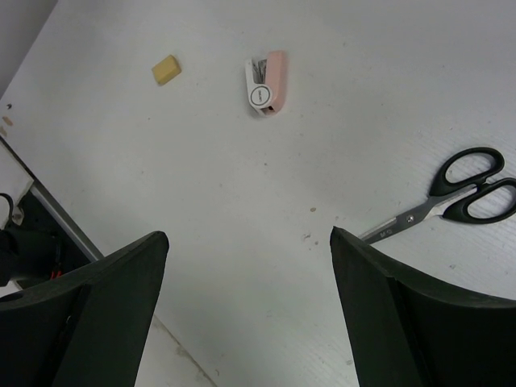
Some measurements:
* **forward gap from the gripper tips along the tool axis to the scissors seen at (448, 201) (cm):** 8.8
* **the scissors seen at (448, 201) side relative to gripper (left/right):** right
